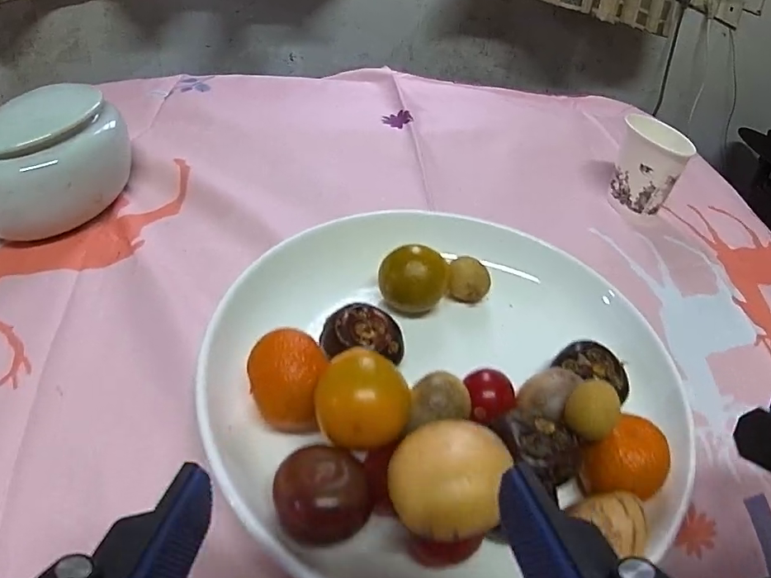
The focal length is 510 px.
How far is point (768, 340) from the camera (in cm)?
31.0
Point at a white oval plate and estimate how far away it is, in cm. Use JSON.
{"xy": [543, 302], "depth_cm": 30.8}
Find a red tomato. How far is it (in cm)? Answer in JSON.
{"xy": [428, 552], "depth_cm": 18.4}
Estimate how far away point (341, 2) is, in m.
0.81
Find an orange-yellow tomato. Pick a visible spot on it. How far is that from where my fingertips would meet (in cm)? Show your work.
Where the fingertips would meet: pixel (352, 469), depth ~ 13.1 cm
Orange-yellow tomato: pixel (364, 399), depth ~ 18.9 cm
Forward = object depth - fingertip depth = 18.9 - 13.1 = 5.8 cm
Right of the fingertips ~ 0.4 cm
Down from the fingertips ~ -1.2 cm
Distance = sqrt(forward**2 + right**2 + down**2) = sqrt(5.8**2 + 0.4**2 + (-1.2)**2) = 5.9 cm
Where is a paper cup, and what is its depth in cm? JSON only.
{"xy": [653, 153], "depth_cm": 35.3}
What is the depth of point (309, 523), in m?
0.17
